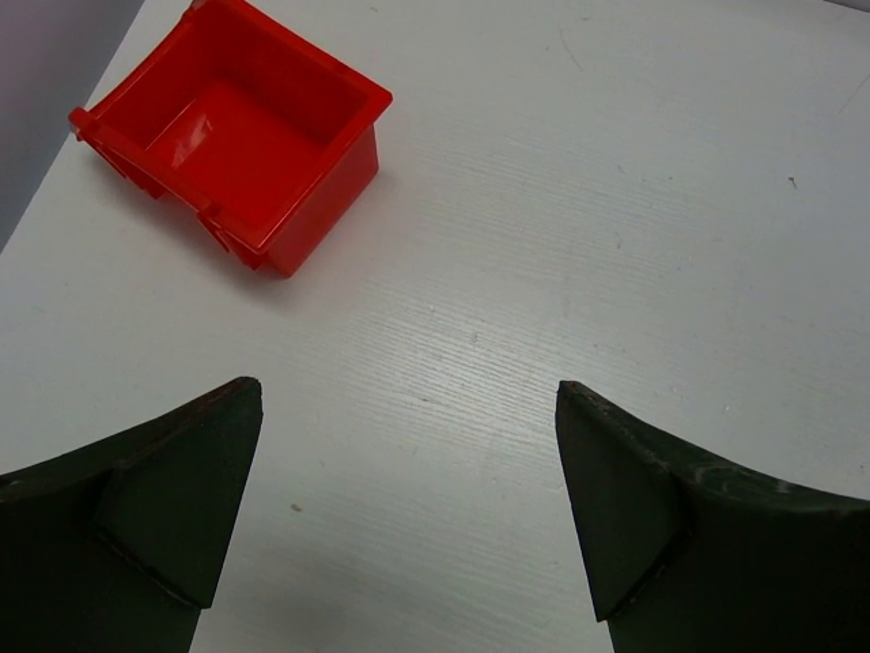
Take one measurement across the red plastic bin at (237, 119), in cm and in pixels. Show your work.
True size: about 16.3 cm
Edges: (148, 56), (352, 202)
Apparent size = sqrt((352 - 148)^2 + (202 - 56)^2) = 251 px
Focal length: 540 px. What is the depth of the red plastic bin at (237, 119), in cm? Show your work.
Depth = focal length * true size / apparent size = 540 * 16.3 / 251 = 35.1 cm
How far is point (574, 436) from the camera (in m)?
0.129
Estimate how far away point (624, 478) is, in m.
0.096
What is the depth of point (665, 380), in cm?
34.3
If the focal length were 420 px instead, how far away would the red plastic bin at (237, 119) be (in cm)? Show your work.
Depth = focal length * true size / apparent size = 420 * 16.3 / 251 = 27.3 cm
